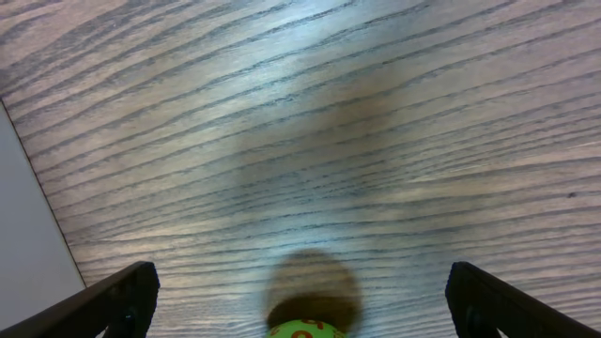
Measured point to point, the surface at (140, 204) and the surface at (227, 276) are 7 centimetres apart.
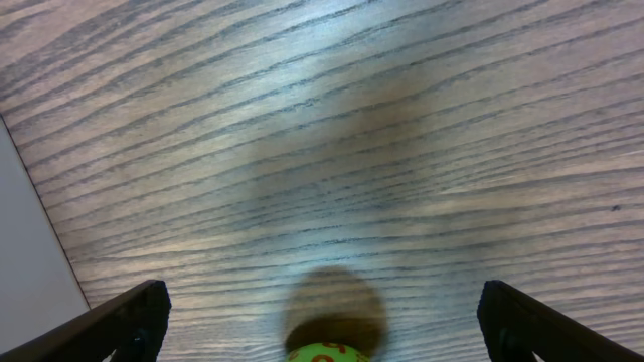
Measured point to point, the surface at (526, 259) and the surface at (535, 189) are 4 centimetres apart.
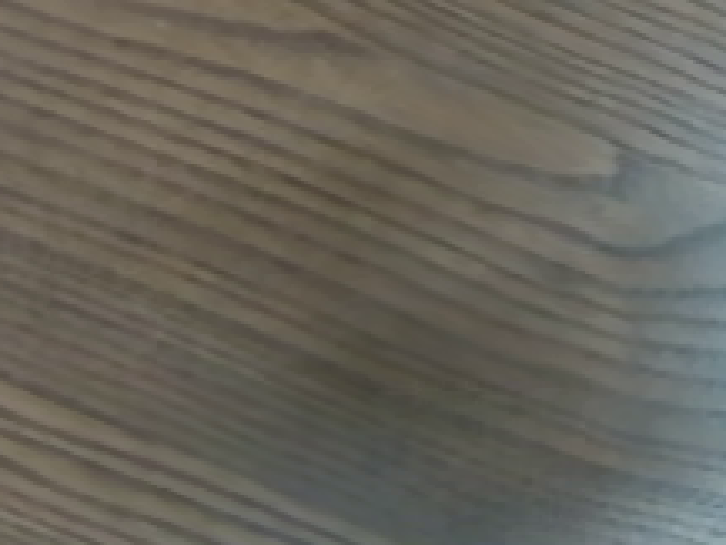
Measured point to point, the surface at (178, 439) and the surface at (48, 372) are 4 centimetres apart.
